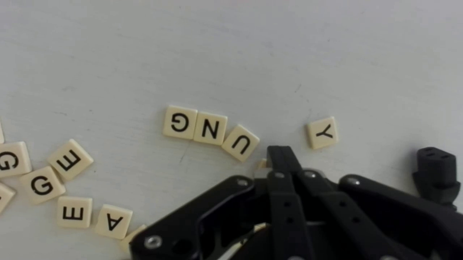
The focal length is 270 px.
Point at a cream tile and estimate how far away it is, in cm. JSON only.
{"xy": [44, 187], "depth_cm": 15.7}
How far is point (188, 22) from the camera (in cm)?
15.8
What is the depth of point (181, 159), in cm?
16.9
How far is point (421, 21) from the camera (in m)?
0.18
